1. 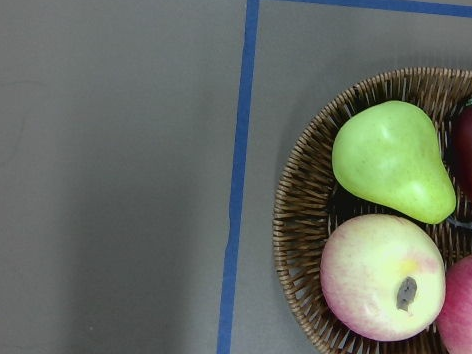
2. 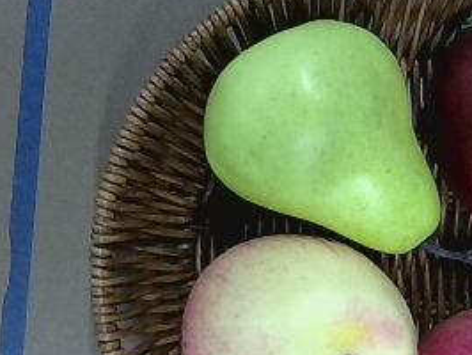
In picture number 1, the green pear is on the right.
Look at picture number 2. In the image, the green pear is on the right.
